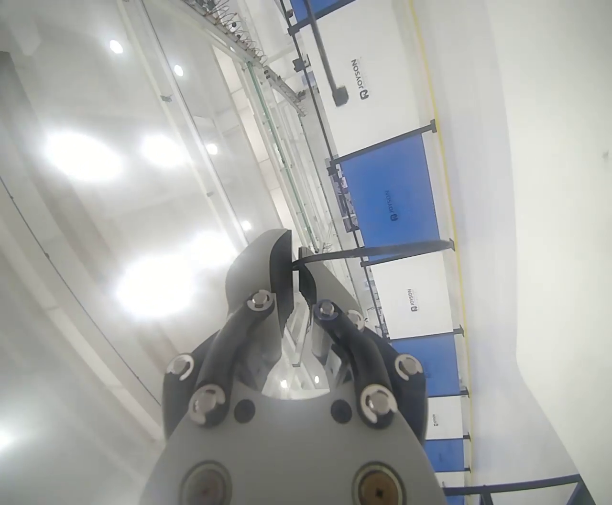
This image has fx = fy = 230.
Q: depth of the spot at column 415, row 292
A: 3.38m
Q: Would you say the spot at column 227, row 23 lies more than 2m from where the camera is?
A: Yes
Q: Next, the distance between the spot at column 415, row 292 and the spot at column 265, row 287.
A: 3.78m
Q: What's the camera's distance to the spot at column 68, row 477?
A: 2.18m
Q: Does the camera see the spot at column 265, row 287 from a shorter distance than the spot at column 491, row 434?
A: Yes
